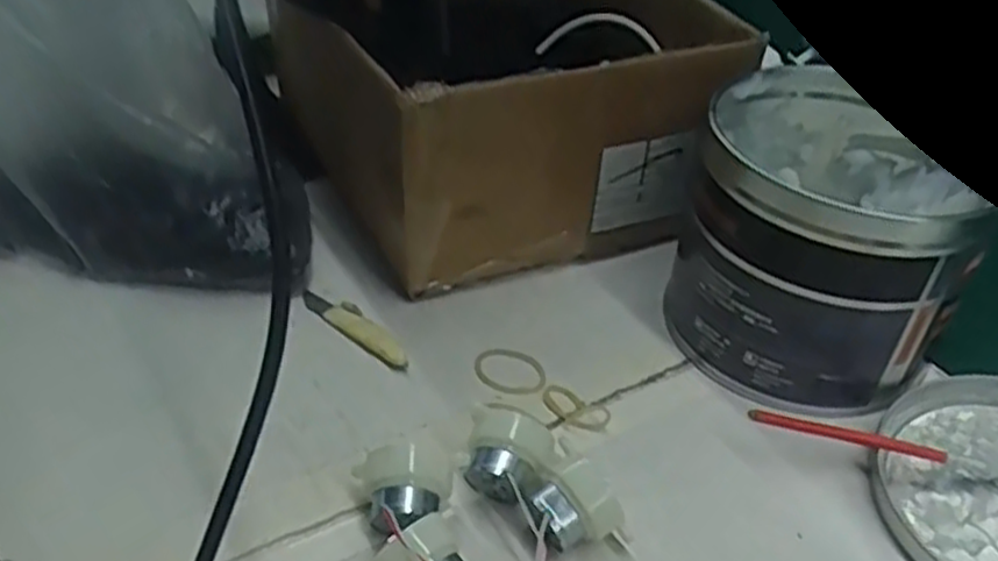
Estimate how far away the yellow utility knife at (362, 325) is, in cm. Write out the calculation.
Opposite edges: (305, 290), (408, 366)
Physical size parallel to the image plane ≈ 5.9 cm
Apparent size = √((408 − 305)² + (366 − 290)²) = 128 px
Focal length ≈ 880 px
Distance from the camera = focal length × physical size / apparent size = 880 × 5.9 / 128 = 40.6 cm
